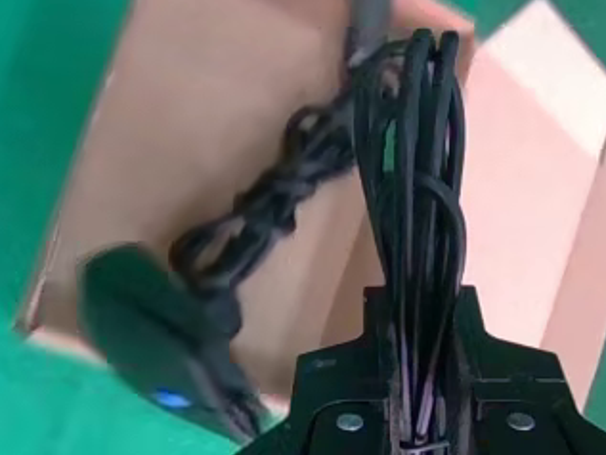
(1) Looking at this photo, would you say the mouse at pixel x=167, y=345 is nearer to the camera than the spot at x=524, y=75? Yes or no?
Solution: Yes.
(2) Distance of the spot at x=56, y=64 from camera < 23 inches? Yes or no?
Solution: Yes.
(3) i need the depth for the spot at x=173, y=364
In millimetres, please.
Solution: 352 millimetres.
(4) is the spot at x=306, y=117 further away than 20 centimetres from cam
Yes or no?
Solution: Yes.
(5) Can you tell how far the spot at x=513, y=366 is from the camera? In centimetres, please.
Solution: 12.5 centimetres.
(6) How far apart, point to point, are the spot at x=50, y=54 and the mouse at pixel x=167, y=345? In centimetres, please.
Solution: 16.0 centimetres.
